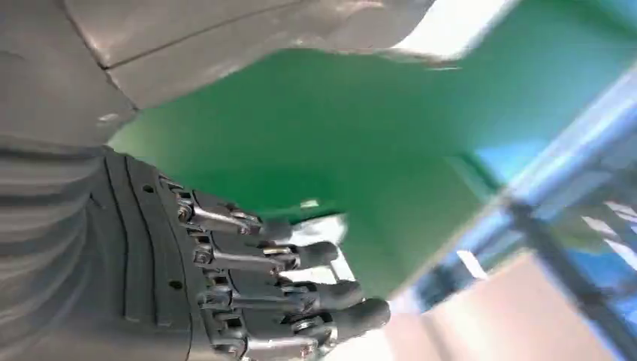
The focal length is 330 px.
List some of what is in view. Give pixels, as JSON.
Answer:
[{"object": "green belt", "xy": [315, 128]}]

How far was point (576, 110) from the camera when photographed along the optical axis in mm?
525
